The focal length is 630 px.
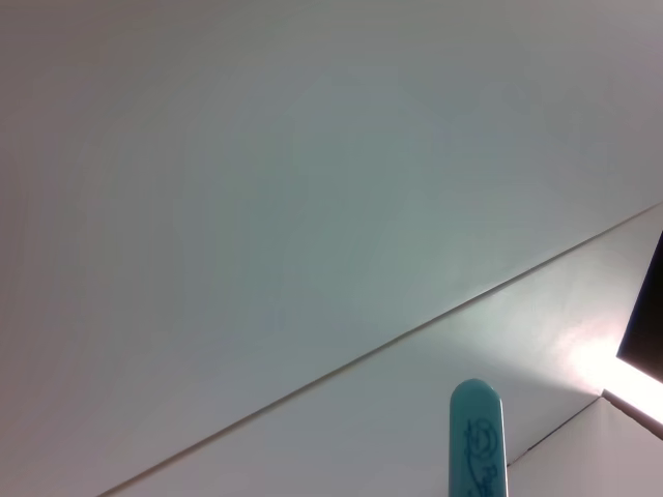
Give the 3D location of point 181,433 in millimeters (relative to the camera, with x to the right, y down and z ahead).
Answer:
(-111, 142, 496)

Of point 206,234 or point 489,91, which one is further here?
point 489,91

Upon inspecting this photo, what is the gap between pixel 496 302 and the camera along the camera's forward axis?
0.703 m

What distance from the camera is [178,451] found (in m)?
0.504

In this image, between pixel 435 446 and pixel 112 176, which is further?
pixel 435 446

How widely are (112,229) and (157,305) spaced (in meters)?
0.069

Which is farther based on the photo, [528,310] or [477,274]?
[528,310]

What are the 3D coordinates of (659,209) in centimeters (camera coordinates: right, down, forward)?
(45.1, -5.6, 85.7)

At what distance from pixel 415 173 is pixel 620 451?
732mm

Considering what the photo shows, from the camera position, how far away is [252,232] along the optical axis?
44.5cm

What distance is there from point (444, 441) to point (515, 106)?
1.415 ft

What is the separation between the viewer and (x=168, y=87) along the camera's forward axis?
1.196 feet

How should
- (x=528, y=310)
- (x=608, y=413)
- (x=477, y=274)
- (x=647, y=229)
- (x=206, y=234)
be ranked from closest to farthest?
(x=206, y=234), (x=477, y=274), (x=528, y=310), (x=647, y=229), (x=608, y=413)

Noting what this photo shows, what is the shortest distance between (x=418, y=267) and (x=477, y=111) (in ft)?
0.482

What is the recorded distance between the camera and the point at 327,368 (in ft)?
1.862

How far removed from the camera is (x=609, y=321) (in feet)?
3.069

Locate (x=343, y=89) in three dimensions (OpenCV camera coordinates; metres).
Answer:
(0.013, -0.111, 0.435)

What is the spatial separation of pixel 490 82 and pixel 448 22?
7.9 cm

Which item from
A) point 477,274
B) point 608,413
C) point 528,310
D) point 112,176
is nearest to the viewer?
point 112,176

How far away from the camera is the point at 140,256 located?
0.402 meters

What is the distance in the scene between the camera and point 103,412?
1.448 feet

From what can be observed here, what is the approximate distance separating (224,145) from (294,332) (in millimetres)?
183

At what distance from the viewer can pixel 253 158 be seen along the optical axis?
41.8cm
